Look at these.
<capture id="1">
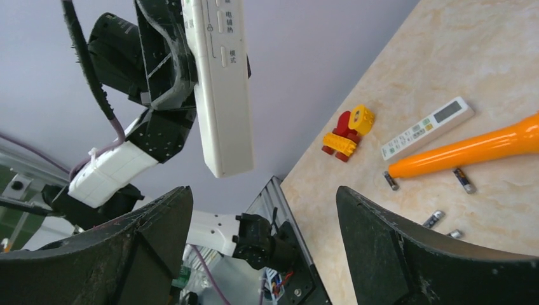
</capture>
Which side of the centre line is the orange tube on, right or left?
right
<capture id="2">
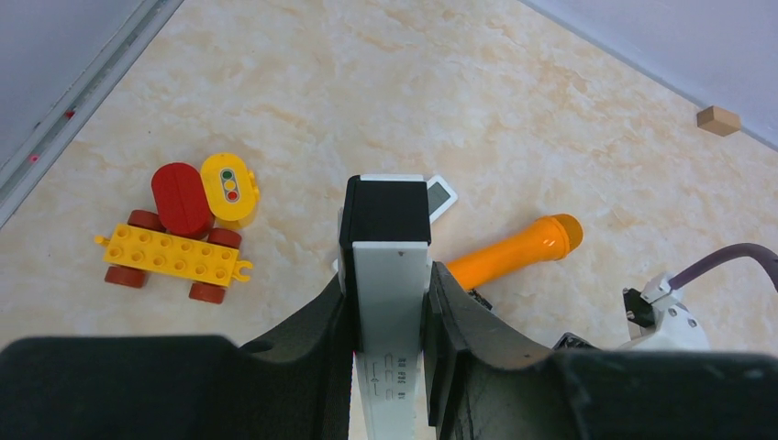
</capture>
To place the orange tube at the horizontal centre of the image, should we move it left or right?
left
